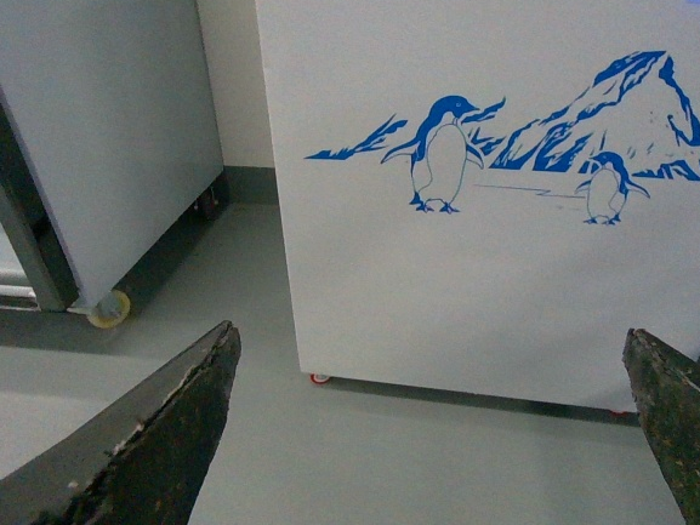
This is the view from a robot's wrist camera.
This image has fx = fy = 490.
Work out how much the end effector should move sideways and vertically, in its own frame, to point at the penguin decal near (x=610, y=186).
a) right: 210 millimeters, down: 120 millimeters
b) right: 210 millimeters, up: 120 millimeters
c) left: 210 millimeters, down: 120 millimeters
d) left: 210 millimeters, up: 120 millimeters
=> a) right: 210 millimeters, down: 120 millimeters
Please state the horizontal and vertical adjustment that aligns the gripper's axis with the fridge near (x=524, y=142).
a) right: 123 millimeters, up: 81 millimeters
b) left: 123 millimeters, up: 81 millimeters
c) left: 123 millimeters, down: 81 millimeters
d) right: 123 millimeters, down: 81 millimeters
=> d) right: 123 millimeters, down: 81 millimeters
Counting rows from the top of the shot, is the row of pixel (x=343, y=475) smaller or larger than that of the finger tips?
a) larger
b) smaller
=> a) larger
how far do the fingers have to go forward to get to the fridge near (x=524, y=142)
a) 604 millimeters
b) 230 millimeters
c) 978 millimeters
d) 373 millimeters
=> d) 373 millimeters
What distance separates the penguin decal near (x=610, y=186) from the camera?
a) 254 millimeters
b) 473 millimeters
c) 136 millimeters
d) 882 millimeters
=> b) 473 millimeters
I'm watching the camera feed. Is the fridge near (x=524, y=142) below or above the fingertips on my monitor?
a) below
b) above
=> b) above
